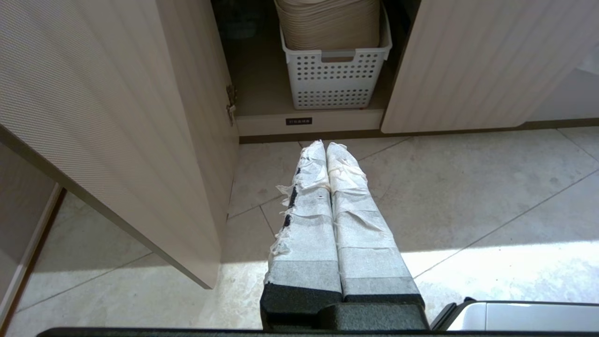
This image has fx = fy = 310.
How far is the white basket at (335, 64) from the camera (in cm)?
74.8
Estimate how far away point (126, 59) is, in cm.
31.0
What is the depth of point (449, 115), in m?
0.818
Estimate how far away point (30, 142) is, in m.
0.206
